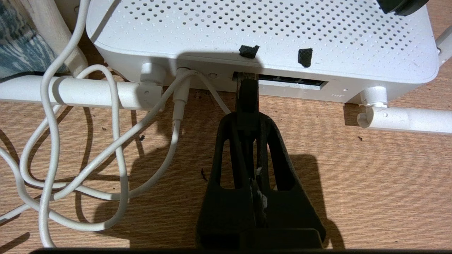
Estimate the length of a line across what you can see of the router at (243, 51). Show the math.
Physical size ≈ 18.5 cm
Edges: (99, 51), (437, 51)
Size in the image = 437 - 99 = 338 px
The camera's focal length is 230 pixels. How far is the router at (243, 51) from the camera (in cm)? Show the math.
Distance = focal length × physical size / size in the image = 230 × 18.5 / 338 = 12.6 cm
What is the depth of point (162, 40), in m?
0.115
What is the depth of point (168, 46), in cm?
11.5
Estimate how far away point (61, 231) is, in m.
0.116
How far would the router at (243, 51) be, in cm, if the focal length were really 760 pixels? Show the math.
Distance = focal length × physical size / size in the image = 760 × 18.5 / 338 = 41.6 cm
